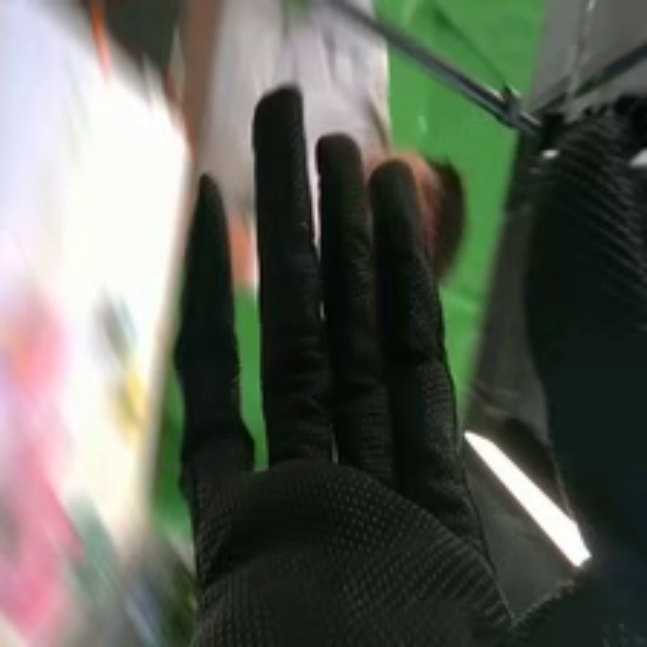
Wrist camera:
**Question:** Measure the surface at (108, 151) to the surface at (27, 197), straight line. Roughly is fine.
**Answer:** approximately 7cm

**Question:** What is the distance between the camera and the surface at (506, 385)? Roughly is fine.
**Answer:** approximately 295cm

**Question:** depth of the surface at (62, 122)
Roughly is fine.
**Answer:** approximately 20cm

